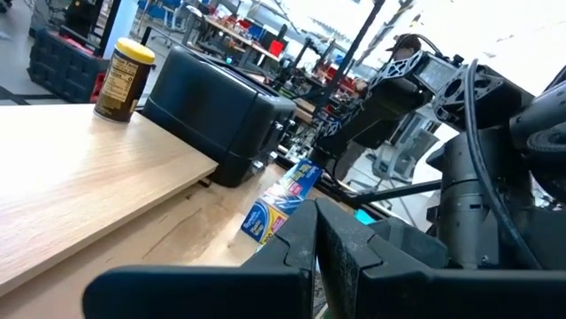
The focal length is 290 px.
**Question:** if the hand moves 10 cm straight ahead, does it still fall short of the yellow-lidded jar
Format: JSON
**Answer:** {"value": true}

**Question:** How far do I shift left or right to line up with the yellow-lidded jar? In cm, please. Format: JSON Use signs: + is left.
**Answer:** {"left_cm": 21.9}

**Question:** For the yellow-lidded jar, give the up-or-down offset from the gripper's boresight in the wrist image. In cm, please. Format: JSON Positive means down.
**Answer:** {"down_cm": -5.5}

